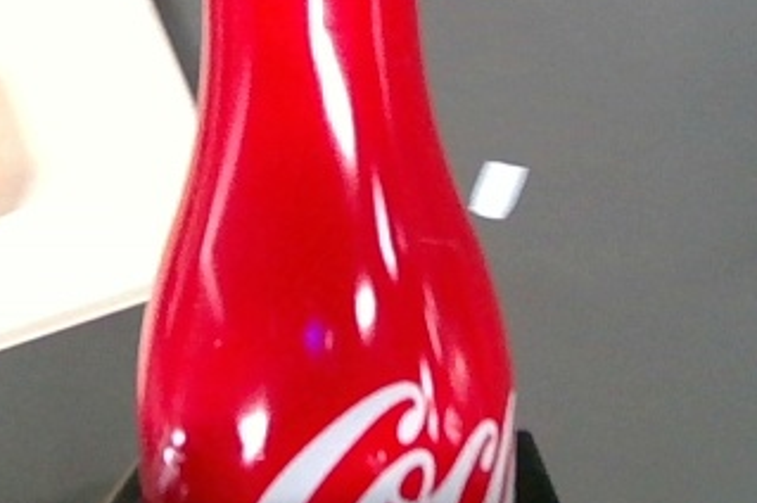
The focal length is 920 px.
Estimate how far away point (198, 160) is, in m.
0.115
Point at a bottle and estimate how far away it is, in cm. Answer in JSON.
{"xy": [328, 397], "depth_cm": 10.6}
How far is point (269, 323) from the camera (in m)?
0.107
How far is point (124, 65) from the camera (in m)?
0.438
